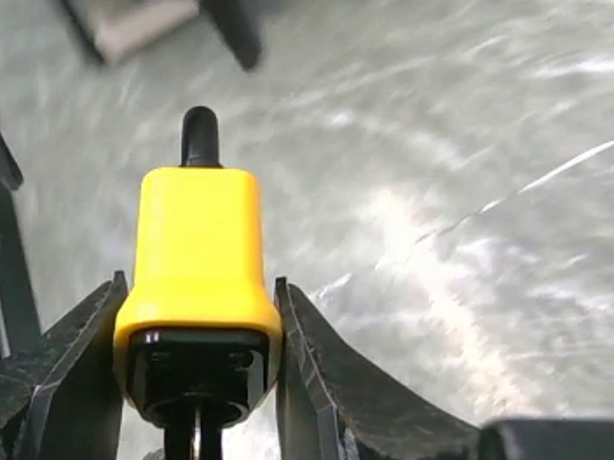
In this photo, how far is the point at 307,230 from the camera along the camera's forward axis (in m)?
0.458

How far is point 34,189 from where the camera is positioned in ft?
1.783

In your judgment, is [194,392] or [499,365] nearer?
[194,392]

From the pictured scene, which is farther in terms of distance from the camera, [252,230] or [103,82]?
[103,82]

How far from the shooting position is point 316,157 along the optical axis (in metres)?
0.482

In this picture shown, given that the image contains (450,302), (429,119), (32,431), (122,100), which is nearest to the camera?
(32,431)

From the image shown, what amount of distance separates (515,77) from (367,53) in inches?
4.18

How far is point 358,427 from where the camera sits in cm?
7.4

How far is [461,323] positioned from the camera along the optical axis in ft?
1.332

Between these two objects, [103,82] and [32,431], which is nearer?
[32,431]

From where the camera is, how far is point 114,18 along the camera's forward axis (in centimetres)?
56.2

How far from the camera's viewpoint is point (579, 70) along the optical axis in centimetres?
45.8

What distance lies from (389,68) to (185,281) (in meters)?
0.412

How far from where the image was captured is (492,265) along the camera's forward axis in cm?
41.6

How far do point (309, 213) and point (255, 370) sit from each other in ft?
1.138

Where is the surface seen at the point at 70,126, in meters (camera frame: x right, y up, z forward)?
(-0.201, 0.088, 0.563)

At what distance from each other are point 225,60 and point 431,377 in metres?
0.297

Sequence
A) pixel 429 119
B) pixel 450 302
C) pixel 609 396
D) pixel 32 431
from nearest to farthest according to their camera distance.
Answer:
pixel 32 431, pixel 609 396, pixel 450 302, pixel 429 119

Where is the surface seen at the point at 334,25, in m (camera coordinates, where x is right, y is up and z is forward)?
(0.020, 0.158, 0.530)

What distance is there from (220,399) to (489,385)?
29.4cm

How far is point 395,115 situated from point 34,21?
1.261 ft

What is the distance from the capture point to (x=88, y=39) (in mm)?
561

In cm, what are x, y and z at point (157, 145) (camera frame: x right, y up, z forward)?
(-11.7, 6.6, 52.6)
